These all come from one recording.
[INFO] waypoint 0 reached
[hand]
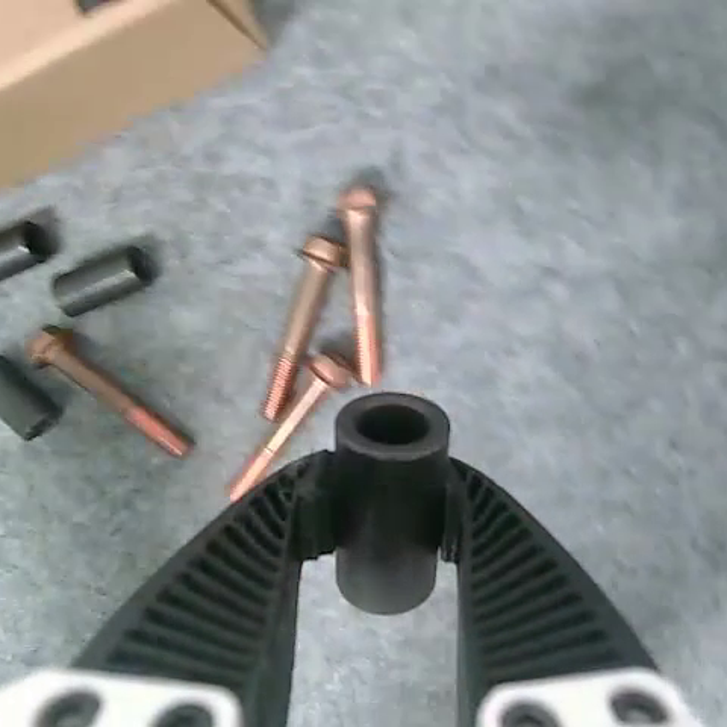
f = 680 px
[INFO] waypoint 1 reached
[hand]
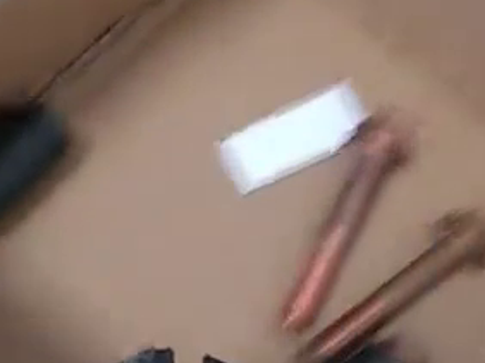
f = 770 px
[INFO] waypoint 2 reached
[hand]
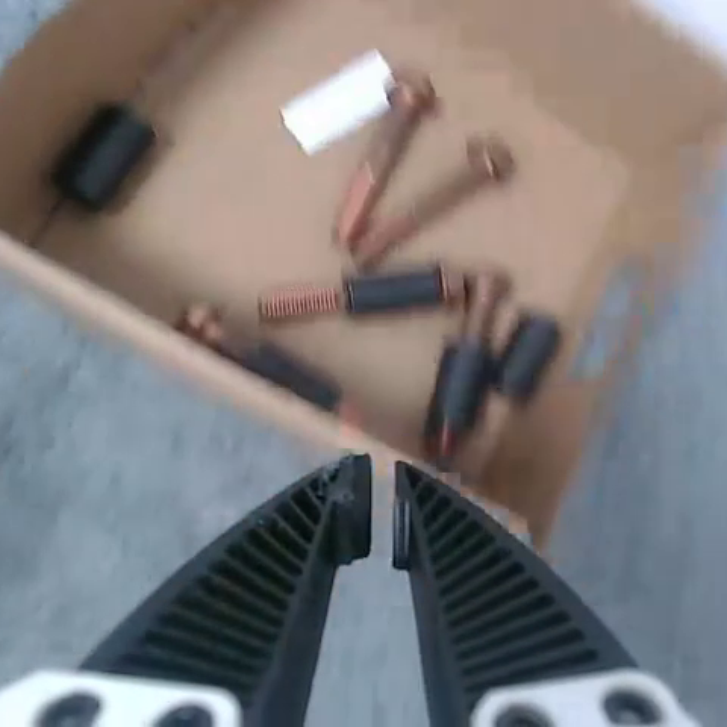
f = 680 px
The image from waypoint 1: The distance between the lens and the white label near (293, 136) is 242 millimetres.
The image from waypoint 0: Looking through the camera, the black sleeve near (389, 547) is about 120 millimetres away.
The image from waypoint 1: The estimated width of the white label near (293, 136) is 20 millimetres.
